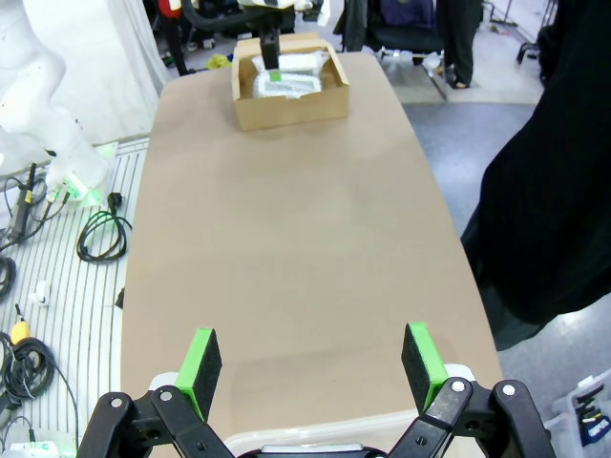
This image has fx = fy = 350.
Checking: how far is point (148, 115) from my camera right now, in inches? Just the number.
73.4

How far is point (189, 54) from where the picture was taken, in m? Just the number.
2.537

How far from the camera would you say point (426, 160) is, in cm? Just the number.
67.1

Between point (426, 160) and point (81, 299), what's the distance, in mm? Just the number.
828

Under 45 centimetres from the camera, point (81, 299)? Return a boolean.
false

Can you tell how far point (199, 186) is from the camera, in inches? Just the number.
26.1

